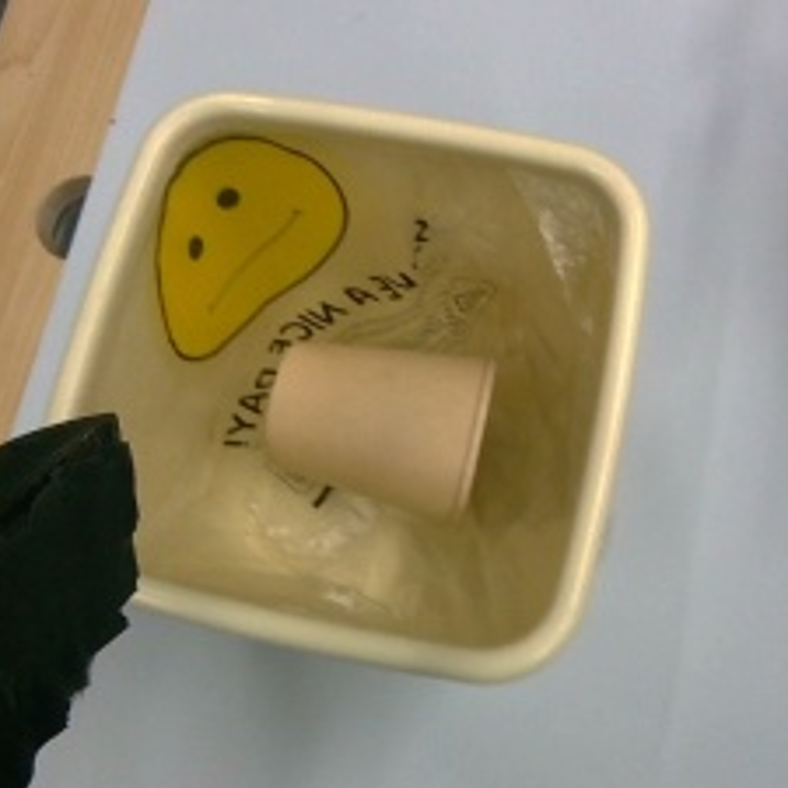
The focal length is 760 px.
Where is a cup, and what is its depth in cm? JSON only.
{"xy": [379, 425], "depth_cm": 28.5}
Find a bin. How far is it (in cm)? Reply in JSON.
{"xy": [618, 330], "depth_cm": 21.2}
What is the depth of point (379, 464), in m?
0.29
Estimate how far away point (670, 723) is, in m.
0.33
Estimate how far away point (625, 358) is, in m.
0.21
